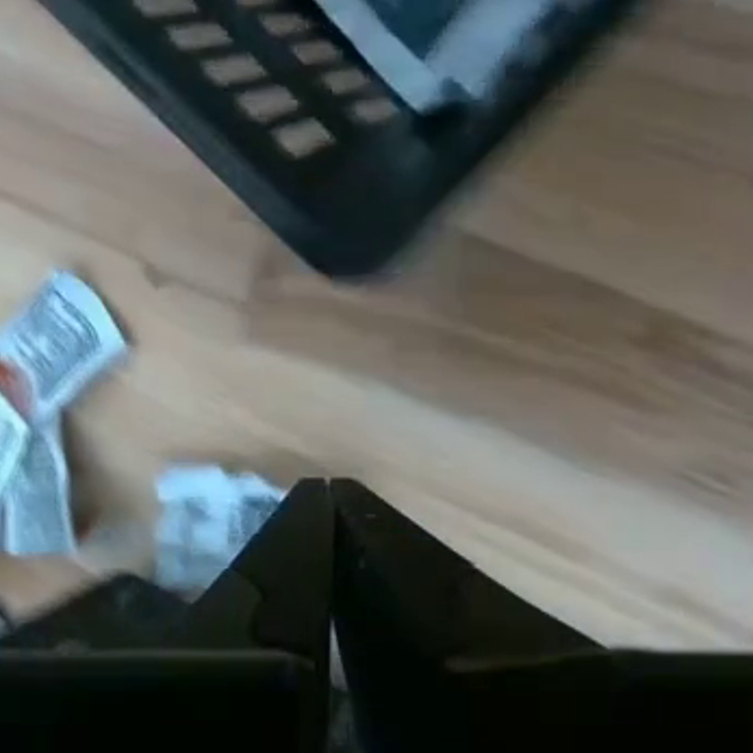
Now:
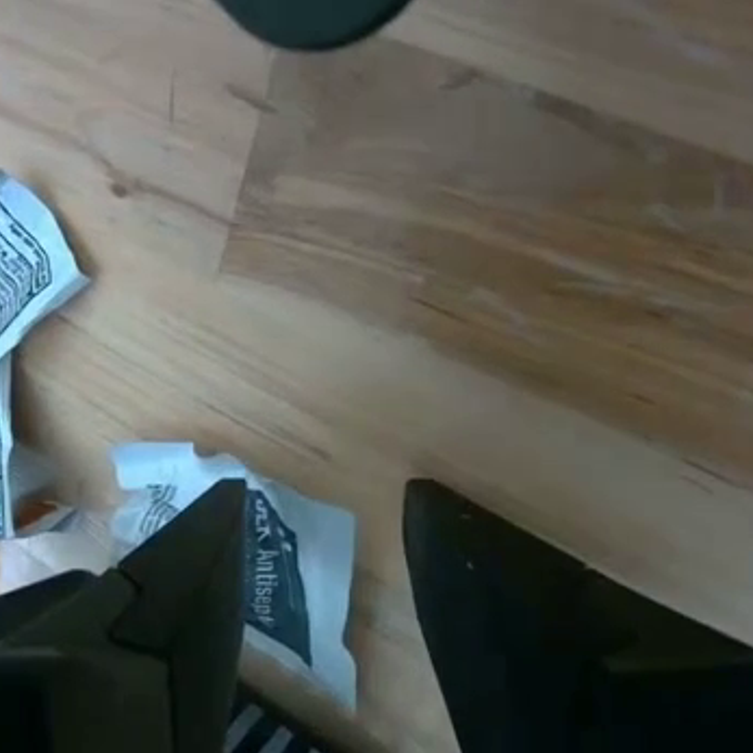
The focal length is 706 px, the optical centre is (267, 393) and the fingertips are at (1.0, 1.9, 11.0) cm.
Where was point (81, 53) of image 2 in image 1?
[125, 180]
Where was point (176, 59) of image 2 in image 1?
[202, 192]
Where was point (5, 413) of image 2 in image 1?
[59, 450]
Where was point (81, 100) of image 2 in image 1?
[123, 214]
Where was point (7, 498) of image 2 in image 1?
[64, 518]
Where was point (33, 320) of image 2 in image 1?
[84, 377]
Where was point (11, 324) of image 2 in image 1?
[61, 380]
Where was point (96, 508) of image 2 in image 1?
[135, 521]
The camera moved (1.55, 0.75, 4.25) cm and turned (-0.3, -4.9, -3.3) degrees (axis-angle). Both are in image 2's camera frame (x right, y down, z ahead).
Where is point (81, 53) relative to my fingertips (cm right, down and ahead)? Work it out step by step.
In image 1: (125, 180)
Lens distortion: small
Without the rotation = (125, 180) rotated by (0.3, 4.9, 3.3) degrees = (199, 173)
Disparity in y = 173 − 53 = 120 px
Pixels from centre = 173 − 393 = -220 px
Depth = (focal length × move down − pixels from centre × move ahead) ÷ disparity = (706 × 0.75 − (-220) × 4.25) ÷ 120 = (529.5 − (-935)) ÷ 120 = 1464.5 ÷ 120 = 12.2 cm
Right of the camera = (x − centre x) × depth ÷ focal length = (81 − 267) × 12.2 ÷ 706 = -3.2 cm
Down from the camera = (y − centre y) × depth ÷ focal length = (53 − 393) × 12.2 ÷ 706 = -5.9 cm
From the fingertips = (right, down, depth) − fingertips = (-3.2, -5.9, 12.2) − (1.0, 1.9, 11.0) = (-4.2, -7.8, 1.2) cm
If I closed now, would that point be between the fingertips? no
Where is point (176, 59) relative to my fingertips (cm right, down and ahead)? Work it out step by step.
In image 1: (202, 192)
Lens distortion: small
Without the rotation = (202, 192) rotated by (0.3, 4.9, 3.3) degrees = (274, 187)
Disparity in y = 187 − 59 = 128 px
Pixels from centre = 187 − 393 = -206 px
Depth = (focal length × move down − pixels from centre × move ahead) ÷ disparity = (706 × 0.75 − (-206) × 4.25) ÷ 128 = (529.5 − (-875.5)) ÷ 128 = 1405 ÷ 128 = 11.0 cm
Right of the camera = (x − centre x) × depth ÷ focal length = (176 − 267) × 11.0 ÷ 706 = -1.4 cm
Down from the camera = (y − centre y) × depth ÷ focal length = (59 − 393) × 11.0 ÷ 706 = -5.2 cm
From the fingertips = (right, down, depth) − fingertips = (-1.4, -5.2, 11.0) − (1.0, 1.9, 11.0) = (-2.4, -7.1, 0.0) cm
If I closed now, would that point be between the fingertips? no
